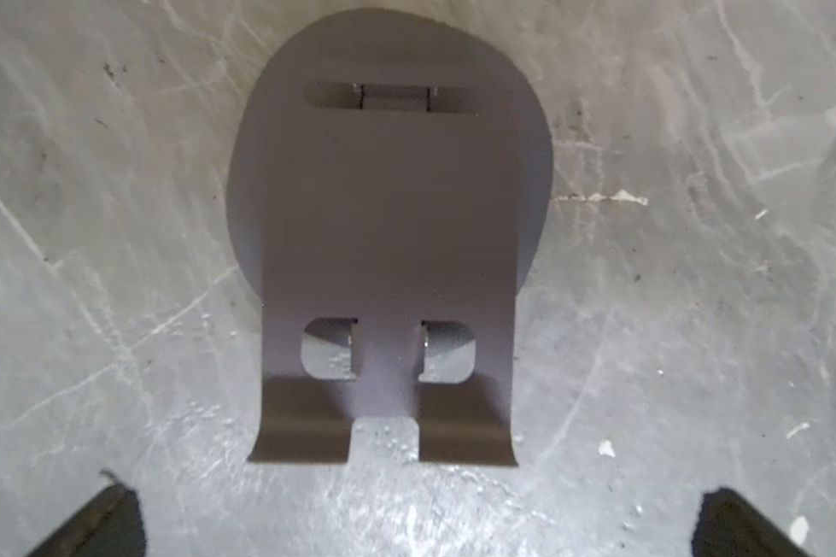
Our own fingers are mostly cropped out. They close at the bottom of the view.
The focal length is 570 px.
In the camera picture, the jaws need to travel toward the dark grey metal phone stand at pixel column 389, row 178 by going up.
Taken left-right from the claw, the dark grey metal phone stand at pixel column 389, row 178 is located 0.004 m to the left.
